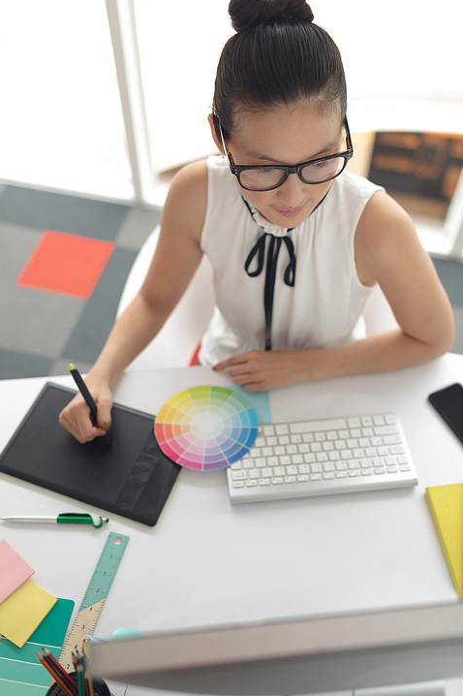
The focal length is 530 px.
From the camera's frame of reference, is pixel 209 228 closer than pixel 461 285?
Yes

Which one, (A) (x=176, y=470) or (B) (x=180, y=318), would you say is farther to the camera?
(B) (x=180, y=318)

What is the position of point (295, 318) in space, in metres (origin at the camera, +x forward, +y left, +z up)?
(1.19, -0.15, 0.07)

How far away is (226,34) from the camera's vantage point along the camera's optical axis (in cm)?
186

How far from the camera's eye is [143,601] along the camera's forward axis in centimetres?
80

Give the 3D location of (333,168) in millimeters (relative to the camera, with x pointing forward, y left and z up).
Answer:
(854, -165, 291)

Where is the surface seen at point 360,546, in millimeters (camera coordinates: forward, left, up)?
(841, -207, -317)

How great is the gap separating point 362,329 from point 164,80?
1424 mm

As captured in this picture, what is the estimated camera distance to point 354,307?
3.96 ft

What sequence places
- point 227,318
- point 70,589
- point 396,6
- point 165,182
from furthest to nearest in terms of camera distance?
point 165,182 > point 396,6 > point 227,318 > point 70,589

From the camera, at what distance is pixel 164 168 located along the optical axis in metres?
2.52

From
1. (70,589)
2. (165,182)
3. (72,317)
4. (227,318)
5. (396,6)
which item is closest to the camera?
(70,589)

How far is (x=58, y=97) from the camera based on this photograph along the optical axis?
7.84 feet

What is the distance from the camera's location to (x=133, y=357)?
1150 millimetres

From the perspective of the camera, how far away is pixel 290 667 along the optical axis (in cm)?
43

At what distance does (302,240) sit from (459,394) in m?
0.43

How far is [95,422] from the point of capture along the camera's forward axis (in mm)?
969

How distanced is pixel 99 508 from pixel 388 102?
176 cm

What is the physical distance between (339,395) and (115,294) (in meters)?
1.47

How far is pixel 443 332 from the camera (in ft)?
3.43

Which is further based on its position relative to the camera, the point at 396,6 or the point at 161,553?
the point at 396,6

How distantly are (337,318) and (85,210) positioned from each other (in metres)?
1.78

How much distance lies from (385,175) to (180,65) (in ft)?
4.58
